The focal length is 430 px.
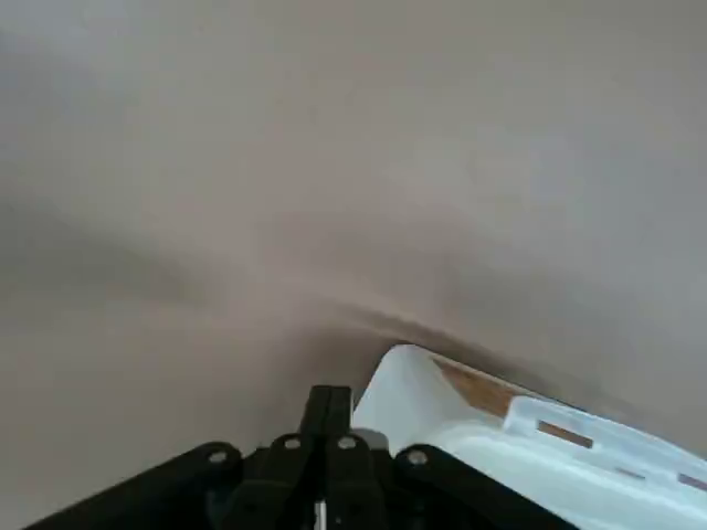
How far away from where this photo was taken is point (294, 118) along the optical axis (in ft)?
0.814

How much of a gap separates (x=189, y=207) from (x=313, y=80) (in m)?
0.103

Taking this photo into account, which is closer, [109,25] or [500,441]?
[500,441]

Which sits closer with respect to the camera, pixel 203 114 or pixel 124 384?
pixel 203 114

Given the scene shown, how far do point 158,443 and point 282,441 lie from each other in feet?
0.749

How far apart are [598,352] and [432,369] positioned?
0.523 feet

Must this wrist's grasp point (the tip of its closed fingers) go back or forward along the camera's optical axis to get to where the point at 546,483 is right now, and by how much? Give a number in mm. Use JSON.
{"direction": "forward", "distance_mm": 33}

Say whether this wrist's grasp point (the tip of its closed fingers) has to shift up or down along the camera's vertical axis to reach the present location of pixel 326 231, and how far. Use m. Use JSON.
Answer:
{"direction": "up", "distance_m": 0.076}

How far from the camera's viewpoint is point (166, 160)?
243 mm

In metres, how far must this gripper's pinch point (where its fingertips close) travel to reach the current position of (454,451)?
0.069

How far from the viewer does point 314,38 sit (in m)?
0.238

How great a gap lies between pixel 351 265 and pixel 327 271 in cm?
1.6

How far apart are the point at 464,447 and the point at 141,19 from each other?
0.873 feet

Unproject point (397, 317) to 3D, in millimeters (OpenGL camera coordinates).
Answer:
(29, -32, -295)

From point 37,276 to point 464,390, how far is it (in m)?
0.257

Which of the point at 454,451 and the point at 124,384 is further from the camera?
the point at 124,384

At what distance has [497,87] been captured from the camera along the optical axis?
0.262m

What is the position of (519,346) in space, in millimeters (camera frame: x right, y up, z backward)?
(123, -56, -319)

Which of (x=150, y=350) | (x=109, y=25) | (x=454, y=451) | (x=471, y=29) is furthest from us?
(x=150, y=350)

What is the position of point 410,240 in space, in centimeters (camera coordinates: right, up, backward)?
(3.6, 2.0, -28.1)

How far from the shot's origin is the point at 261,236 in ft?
0.866

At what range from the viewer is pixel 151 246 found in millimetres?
255

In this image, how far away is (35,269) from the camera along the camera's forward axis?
247 millimetres

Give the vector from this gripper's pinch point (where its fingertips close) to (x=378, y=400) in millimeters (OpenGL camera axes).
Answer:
(23, -31, -113)

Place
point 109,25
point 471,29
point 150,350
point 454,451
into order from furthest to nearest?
1. point 150,350
2. point 471,29
3. point 109,25
4. point 454,451

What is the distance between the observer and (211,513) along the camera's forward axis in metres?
0.076

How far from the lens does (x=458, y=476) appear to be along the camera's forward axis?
94mm
